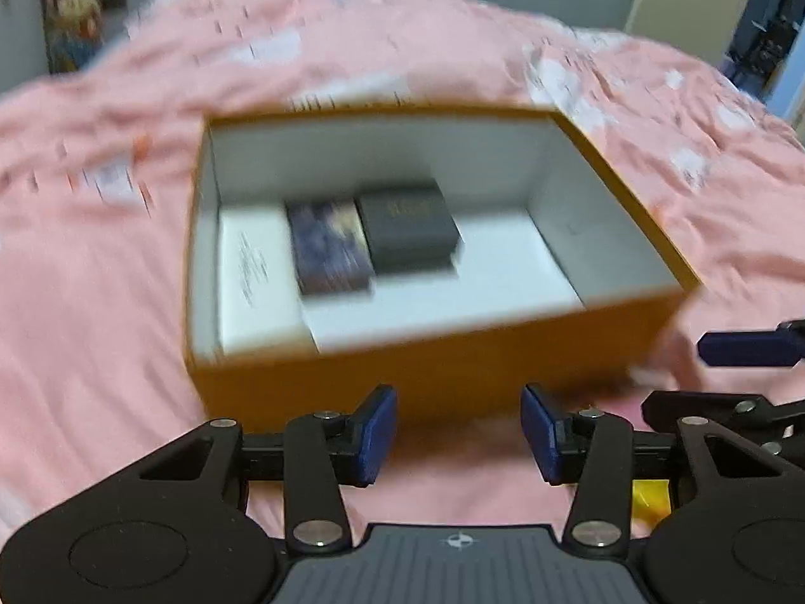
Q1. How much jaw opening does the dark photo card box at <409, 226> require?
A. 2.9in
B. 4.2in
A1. A.

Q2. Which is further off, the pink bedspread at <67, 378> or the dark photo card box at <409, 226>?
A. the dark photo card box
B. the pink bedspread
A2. A.

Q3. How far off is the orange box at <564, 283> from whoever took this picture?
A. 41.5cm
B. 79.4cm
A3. A.

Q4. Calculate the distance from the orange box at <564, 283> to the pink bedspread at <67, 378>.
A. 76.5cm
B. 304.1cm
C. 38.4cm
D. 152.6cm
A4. C.

